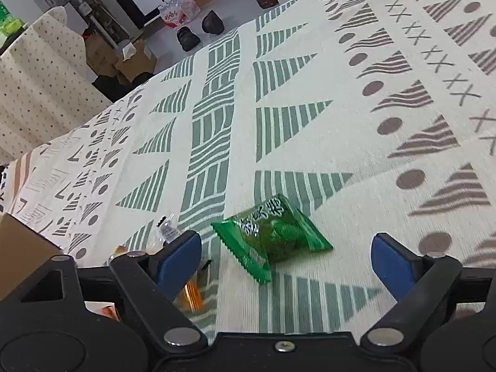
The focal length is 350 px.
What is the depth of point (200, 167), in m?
0.313
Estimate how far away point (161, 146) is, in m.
0.377
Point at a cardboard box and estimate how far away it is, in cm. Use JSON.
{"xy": [8, 252], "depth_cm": 21.7}
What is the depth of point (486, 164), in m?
0.175
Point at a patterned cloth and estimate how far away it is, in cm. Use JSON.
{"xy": [36, 93], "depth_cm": 72.8}
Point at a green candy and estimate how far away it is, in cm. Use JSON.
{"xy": [273, 231], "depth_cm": 18.8}
